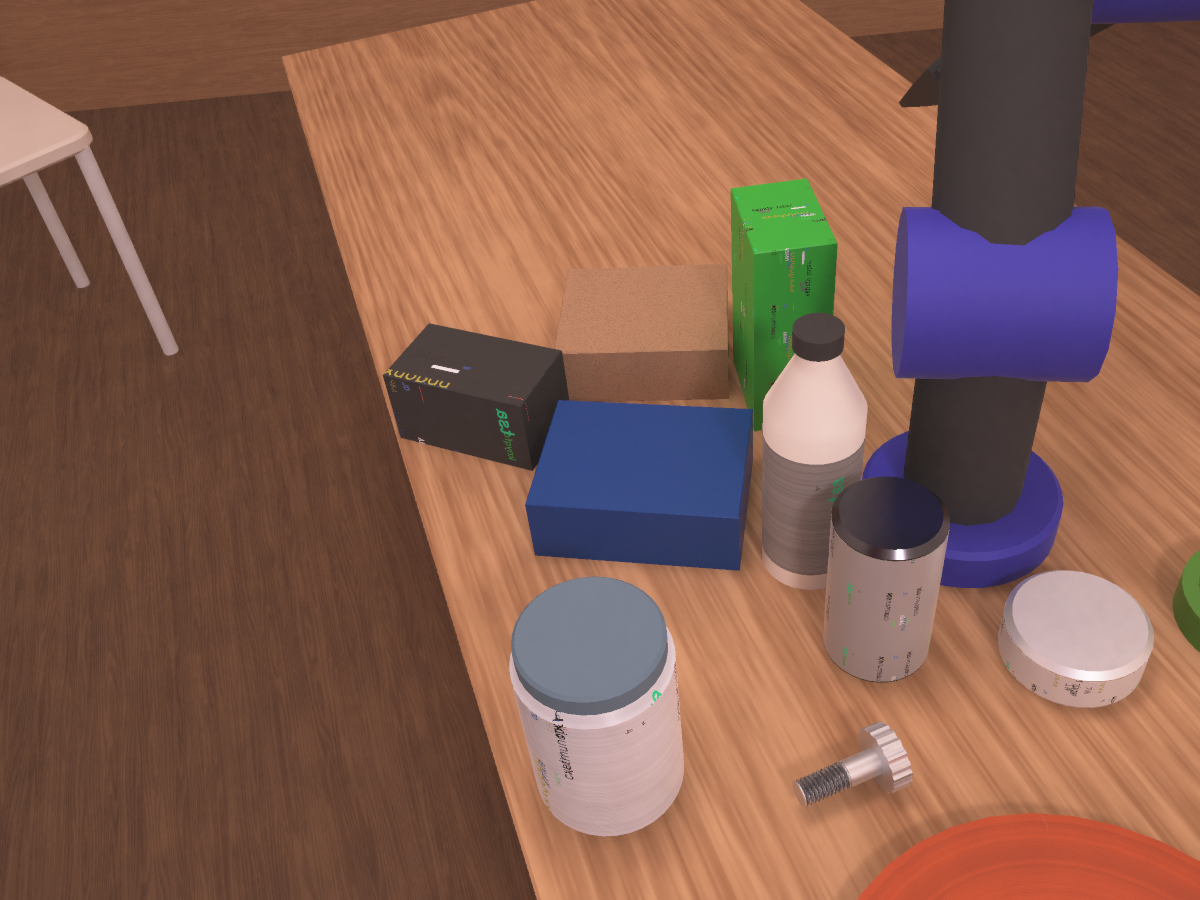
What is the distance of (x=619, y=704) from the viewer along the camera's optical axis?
553 mm

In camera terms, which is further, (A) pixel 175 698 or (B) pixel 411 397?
(A) pixel 175 698

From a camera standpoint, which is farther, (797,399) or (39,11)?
(39,11)

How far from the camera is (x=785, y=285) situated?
783 mm

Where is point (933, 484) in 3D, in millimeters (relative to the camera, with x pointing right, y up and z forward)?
(218, -23, 727)

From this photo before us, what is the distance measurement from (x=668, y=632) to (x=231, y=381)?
1660 millimetres

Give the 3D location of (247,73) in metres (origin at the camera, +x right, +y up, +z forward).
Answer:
(-0.944, 1.009, 2.979)

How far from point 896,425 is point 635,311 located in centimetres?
22.9

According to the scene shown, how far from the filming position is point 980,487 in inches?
28.02

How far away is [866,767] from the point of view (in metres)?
0.624

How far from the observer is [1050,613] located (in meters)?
0.677

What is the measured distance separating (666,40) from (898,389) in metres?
0.743

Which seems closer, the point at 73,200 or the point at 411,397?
the point at 411,397

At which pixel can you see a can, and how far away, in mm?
(1075, 638), 662 mm

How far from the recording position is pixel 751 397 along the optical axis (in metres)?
0.863

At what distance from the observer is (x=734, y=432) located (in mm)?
796

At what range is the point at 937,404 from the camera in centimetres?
68.6

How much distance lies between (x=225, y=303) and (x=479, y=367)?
158.0 cm
